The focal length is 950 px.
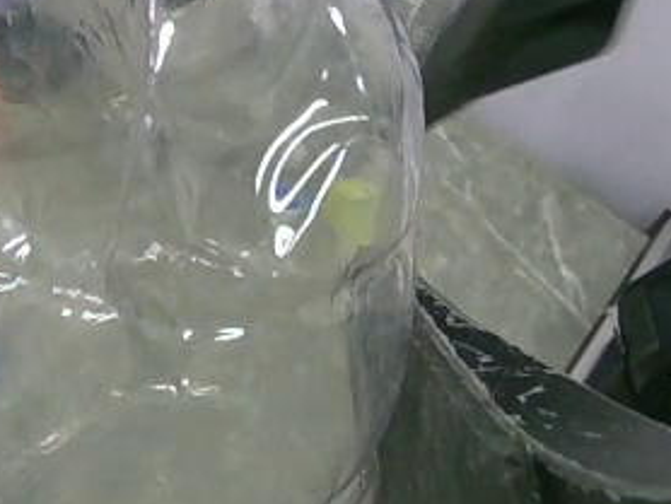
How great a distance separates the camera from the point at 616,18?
0.902 ft

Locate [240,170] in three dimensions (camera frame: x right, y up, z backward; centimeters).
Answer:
(-0.9, 0.8, -8.7)

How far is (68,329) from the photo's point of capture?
89mm

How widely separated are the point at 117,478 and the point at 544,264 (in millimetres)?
696

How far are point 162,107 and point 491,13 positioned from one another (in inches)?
6.73

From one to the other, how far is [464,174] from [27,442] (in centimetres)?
73.1

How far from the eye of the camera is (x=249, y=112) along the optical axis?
0.087 m

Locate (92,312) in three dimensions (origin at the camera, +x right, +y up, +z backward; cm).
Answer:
(-2.3, -0.6, -8.8)

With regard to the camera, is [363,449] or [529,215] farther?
[529,215]

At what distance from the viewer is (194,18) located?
87mm

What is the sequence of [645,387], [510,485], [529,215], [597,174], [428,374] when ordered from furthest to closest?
[597,174], [529,215], [645,387], [428,374], [510,485]

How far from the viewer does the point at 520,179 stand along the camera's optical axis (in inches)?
32.62

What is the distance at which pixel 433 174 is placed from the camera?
0.789 m

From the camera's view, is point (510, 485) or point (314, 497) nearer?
point (510, 485)

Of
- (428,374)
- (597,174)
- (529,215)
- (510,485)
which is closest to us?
(510,485)

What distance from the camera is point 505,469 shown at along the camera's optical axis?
2.83 inches

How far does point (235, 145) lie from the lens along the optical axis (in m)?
0.087

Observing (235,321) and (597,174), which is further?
(597,174)

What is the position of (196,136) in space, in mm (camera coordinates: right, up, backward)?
(-13, 11, -86)

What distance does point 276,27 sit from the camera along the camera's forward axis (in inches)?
3.50

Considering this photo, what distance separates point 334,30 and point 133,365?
0.038m

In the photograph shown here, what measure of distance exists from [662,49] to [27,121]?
78.6cm

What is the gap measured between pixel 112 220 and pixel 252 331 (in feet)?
0.055
